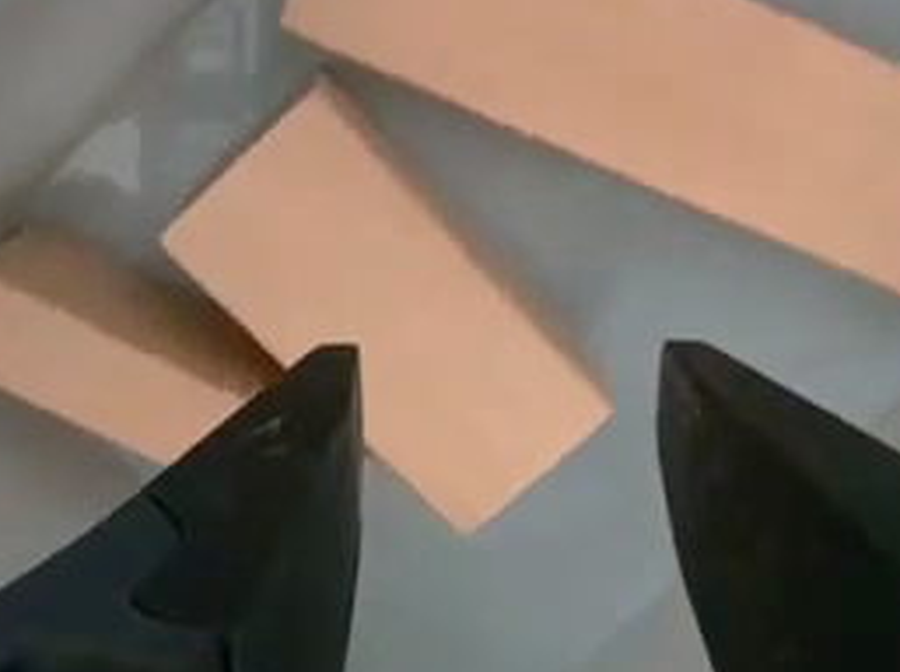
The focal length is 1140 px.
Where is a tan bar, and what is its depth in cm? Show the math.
Pixel: (499, 5)
Opposite edges: (666, 193), (750, 0)
Span in the image = √((750 − 666)² + (193 − 0)²) = 210 px
Real span ≈ 2.8 cm
Depth = focal length × real span ÷ span in the image = 1140 × 2.8 ÷ 210 = 15.2 cm
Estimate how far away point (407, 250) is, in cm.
14.2
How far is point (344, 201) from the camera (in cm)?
14.1
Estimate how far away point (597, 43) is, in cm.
15.1
